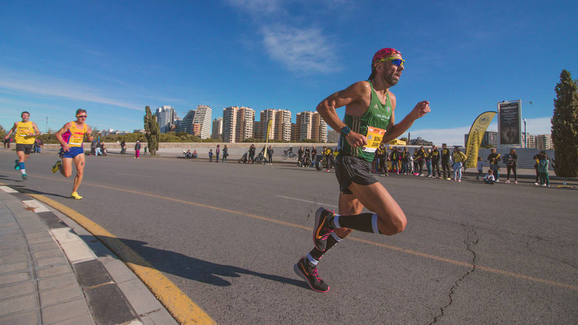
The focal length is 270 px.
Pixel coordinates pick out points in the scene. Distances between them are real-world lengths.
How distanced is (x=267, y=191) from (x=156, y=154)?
32.2 m

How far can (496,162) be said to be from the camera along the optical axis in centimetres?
1338

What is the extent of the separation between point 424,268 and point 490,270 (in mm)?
689

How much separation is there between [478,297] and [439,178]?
14846mm

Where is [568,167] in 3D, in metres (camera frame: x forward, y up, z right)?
(17.34, -0.31, 17.86)

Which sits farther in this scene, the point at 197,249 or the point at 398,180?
the point at 398,180

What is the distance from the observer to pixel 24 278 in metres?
2.25

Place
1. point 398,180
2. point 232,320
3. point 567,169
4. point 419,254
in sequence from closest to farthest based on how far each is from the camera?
point 232,320 < point 419,254 < point 398,180 < point 567,169

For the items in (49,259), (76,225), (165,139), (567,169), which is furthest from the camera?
(165,139)

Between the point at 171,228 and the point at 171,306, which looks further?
the point at 171,228

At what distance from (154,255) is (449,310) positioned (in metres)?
2.82

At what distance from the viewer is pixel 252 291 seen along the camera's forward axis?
7.41 ft

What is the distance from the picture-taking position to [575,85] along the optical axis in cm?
1778

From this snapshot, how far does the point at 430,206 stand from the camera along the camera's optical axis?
6117 millimetres

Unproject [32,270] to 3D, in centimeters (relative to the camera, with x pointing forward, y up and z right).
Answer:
(239, -95, -226)

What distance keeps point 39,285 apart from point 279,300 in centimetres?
191

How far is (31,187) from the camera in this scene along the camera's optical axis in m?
6.94

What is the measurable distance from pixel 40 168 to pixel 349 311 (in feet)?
50.6

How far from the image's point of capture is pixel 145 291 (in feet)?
7.13

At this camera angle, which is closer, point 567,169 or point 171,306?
point 171,306

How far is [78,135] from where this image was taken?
5.73 meters

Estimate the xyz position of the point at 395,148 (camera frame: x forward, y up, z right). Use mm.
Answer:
(17922, 913, 7029)

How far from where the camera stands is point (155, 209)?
5.05 metres
